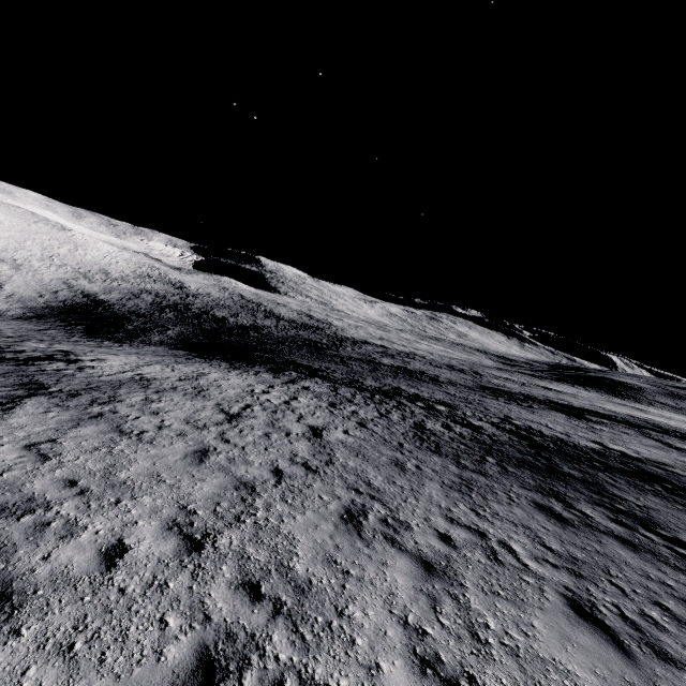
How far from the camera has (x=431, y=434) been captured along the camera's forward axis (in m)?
15.5

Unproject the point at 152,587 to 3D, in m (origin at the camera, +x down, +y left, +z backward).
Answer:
(3.11, 2.41, -4.35)

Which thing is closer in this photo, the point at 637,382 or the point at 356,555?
the point at 356,555

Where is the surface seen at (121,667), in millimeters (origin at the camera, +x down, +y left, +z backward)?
(3163, 2159, -3346)

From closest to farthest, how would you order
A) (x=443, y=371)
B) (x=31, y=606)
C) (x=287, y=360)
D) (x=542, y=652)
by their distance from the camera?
(x=31, y=606)
(x=542, y=652)
(x=287, y=360)
(x=443, y=371)

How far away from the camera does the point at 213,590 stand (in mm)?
4527

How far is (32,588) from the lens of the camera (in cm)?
397

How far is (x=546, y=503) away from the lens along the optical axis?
9.77 m

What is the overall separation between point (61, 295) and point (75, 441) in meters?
76.4

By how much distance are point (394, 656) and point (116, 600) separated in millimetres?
3376

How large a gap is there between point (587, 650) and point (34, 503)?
855 centimetres

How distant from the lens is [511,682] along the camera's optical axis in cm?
409

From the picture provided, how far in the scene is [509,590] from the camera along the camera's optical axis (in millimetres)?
5777

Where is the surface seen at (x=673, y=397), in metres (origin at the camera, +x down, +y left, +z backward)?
(10.39, -63.45, -65.81)

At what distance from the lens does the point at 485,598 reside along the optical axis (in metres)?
5.45

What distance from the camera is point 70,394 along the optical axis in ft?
38.2

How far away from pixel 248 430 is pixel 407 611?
7823 millimetres

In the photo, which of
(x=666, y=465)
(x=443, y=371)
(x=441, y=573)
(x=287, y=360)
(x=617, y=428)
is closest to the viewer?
(x=441, y=573)

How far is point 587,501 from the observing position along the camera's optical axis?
10.4 m

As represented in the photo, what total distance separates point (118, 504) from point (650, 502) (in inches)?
580

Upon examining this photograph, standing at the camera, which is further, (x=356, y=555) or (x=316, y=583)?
(x=356, y=555)

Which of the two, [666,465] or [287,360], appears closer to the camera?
[666,465]

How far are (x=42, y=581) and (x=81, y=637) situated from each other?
3.48ft
